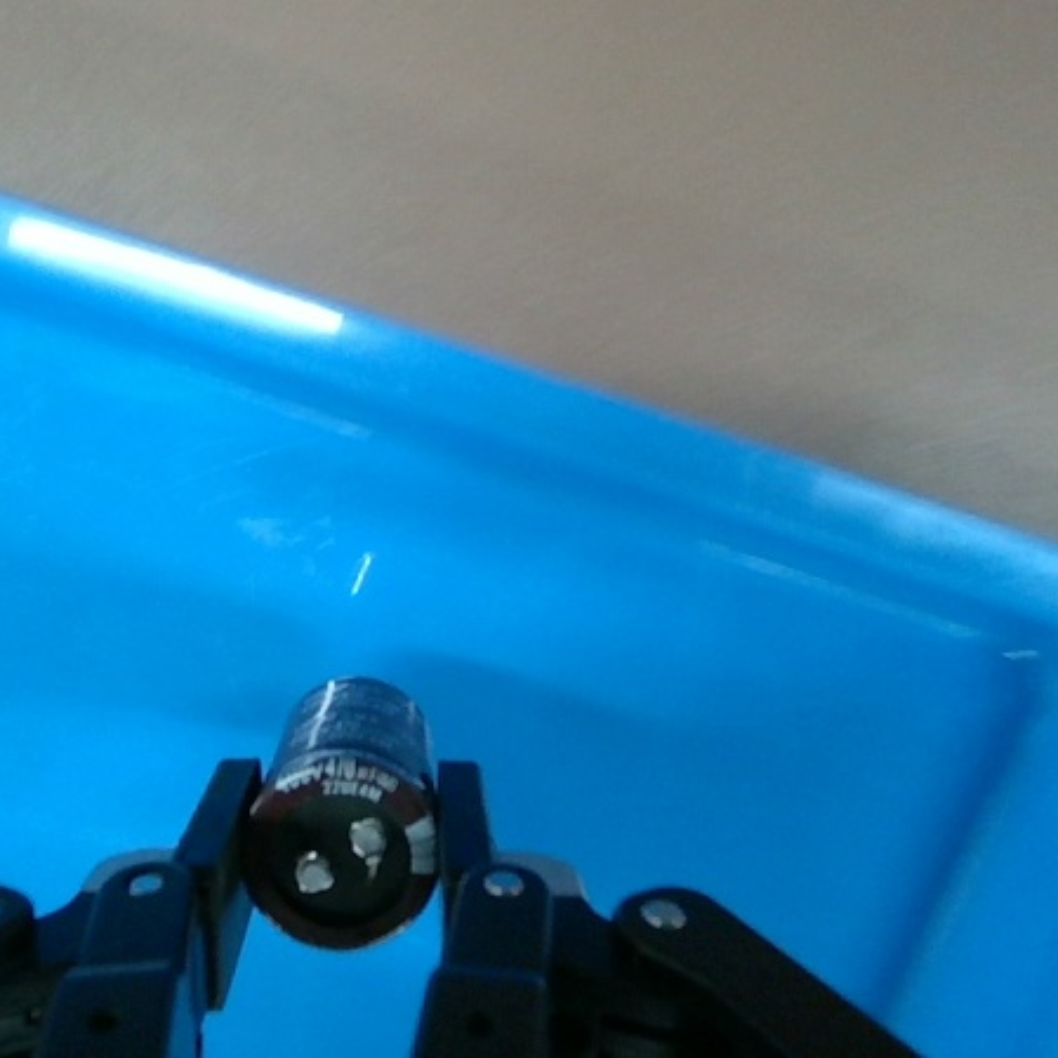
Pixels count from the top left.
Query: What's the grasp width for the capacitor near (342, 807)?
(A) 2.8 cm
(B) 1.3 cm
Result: (A) 2.8 cm
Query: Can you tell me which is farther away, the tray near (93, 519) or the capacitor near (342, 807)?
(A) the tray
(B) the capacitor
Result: (A) the tray
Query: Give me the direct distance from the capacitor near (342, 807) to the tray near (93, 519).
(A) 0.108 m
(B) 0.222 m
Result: (A) 0.108 m
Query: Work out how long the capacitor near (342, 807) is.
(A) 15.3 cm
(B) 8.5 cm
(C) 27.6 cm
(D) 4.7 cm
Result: (D) 4.7 cm
